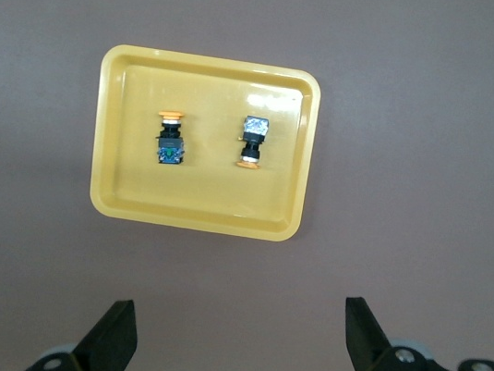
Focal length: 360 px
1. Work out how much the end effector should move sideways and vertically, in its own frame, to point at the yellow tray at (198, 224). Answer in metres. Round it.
left: 0.09 m and down: 0.06 m
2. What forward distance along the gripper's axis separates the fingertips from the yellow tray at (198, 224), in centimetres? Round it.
~39 cm
